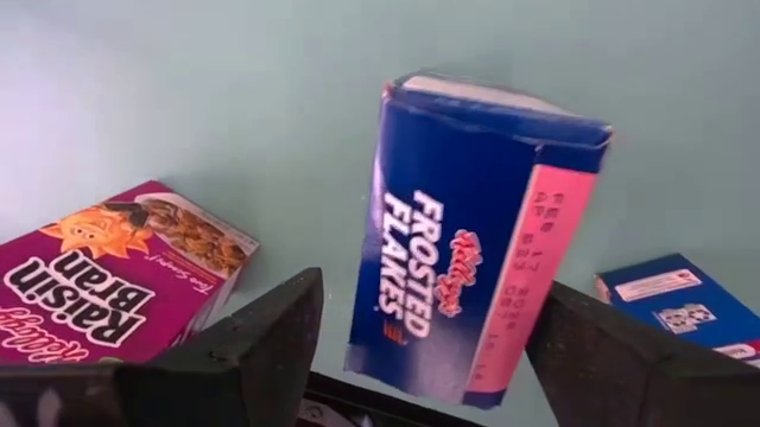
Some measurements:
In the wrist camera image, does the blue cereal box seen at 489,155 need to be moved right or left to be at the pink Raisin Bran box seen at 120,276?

left

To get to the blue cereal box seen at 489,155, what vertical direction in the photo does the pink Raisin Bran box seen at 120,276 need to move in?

up

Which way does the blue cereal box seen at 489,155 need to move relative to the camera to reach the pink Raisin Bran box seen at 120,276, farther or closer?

farther

